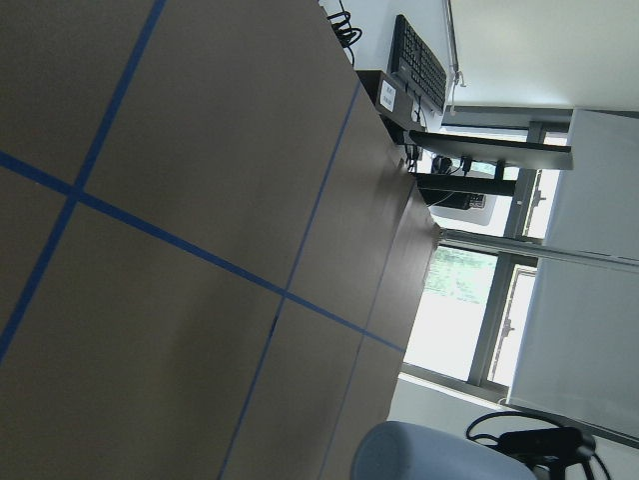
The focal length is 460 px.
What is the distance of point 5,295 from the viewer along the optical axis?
1.205ft

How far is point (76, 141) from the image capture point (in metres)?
0.395

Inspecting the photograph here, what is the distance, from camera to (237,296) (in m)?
0.628

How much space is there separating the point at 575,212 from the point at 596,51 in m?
0.842

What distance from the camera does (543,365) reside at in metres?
2.387

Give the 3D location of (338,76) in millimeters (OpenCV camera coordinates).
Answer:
(32, -269, 755)

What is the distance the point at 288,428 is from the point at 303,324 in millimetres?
194

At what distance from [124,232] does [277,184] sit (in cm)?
25.6

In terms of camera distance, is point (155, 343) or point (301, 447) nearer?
point (155, 343)

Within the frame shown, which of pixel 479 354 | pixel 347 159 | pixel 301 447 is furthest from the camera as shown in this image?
pixel 479 354

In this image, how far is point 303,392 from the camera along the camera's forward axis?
85.7 centimetres

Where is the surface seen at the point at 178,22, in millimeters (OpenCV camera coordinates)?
(-141, -220, 464)

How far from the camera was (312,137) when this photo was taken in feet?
2.364

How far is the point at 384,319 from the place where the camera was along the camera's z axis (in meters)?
1.182

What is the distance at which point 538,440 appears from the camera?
43.7cm

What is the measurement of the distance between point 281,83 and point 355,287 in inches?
19.14

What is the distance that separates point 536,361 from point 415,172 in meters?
1.670

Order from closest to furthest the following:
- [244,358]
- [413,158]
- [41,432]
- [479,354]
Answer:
[41,432], [244,358], [413,158], [479,354]

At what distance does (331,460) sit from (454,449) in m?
0.859

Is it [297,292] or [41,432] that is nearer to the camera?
[41,432]

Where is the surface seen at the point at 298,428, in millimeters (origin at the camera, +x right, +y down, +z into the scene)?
(-40, 349, 868)

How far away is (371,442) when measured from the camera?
0.271 metres

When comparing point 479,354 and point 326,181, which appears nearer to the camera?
point 326,181
